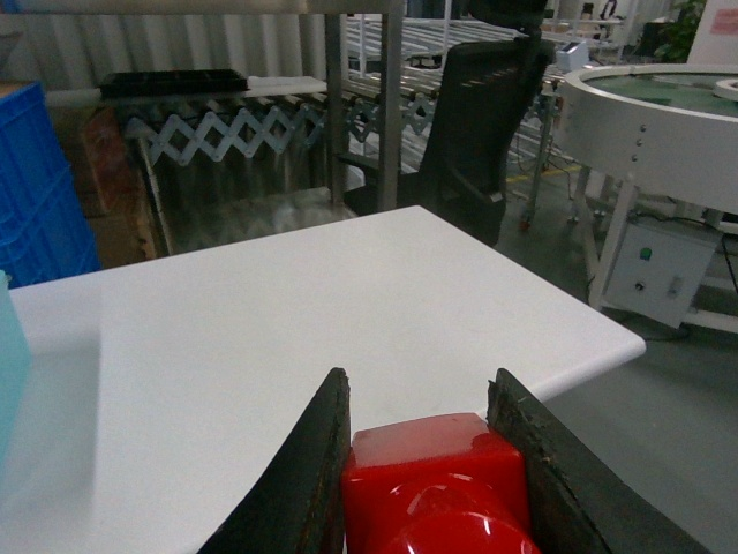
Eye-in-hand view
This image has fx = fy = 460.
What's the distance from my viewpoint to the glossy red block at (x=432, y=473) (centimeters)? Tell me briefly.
Its depth is about 7.4 cm.
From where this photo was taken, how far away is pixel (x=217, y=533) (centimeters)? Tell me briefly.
That's 6.2 cm.
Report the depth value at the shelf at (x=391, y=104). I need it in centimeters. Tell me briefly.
Close to 105.4 cm.
